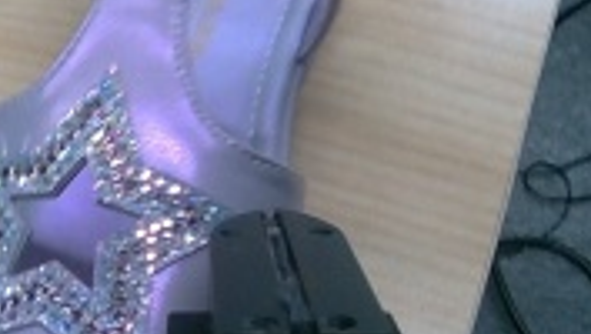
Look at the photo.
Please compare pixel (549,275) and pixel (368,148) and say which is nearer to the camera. Pixel (368,148).
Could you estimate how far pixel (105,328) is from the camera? 10.1 centimeters.
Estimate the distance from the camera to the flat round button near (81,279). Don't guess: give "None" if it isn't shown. None
